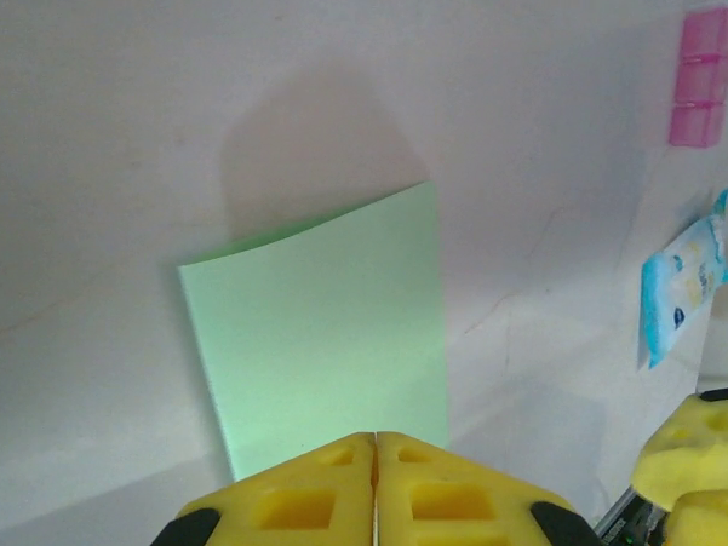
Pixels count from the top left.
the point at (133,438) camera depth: 11.5 cm
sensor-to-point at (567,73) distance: 22.2 cm
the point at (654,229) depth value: 35.0 cm
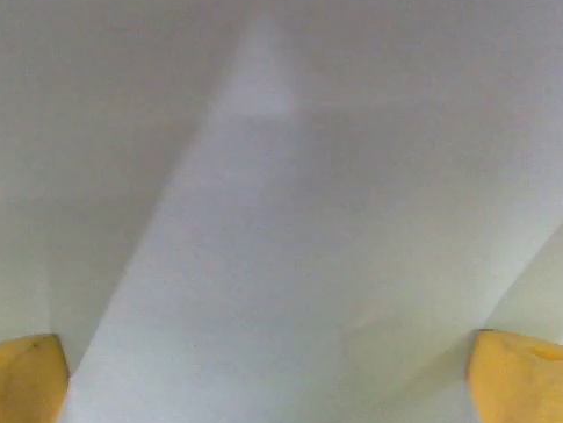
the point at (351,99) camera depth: 7.6 cm
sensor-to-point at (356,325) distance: 9.4 cm
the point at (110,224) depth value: 8.3 cm
